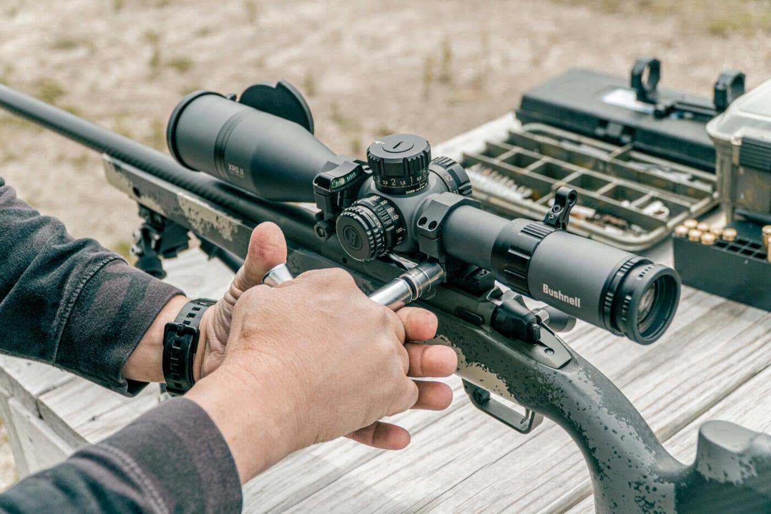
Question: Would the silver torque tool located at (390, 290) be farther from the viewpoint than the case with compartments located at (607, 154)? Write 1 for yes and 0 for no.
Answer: 0

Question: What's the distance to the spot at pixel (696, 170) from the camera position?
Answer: Around 1102 millimeters.

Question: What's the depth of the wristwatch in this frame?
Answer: Its depth is about 811 millimeters.

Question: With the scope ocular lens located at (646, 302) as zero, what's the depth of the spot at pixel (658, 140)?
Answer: 394 millimeters, approximately.

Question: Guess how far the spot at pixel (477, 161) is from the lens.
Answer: Approximately 1154 millimeters.

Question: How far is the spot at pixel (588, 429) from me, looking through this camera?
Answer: I'd say 738 millimeters.

